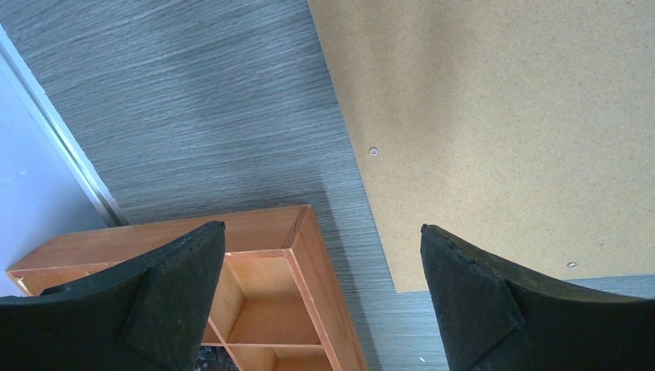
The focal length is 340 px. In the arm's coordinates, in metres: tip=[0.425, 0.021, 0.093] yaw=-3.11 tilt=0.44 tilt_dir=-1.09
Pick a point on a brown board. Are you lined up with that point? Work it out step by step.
Brown board: pixel (497, 90)
Where the gripper would land: (346, 163)
Error right in the image ~ 0.079 m
Error up in the image ~ 0.050 m
Image right, in the arm's axes = (cos(yaw), sin(yaw)) = (cos(-3.11), sin(-3.11)) = (-1.000, -0.032)
Image up, in the arm's axes = (-sin(yaw), cos(yaw)) = (0.032, -1.000)
Move = error right * image right + error up * image up = 0.079 * (-1.000, -0.032) + 0.050 * (0.032, -1.000) = (-0.077, -0.053) m
Goal = tip + move = (0.425, 0.021) + (-0.077, -0.053) = (0.348, -0.032) m
Length of the move = sqrt((-0.077)**2 + (-0.053)**2) = 0.093 m
Lined up (within 0.02 m)? 0.093 >= 0.02, so no
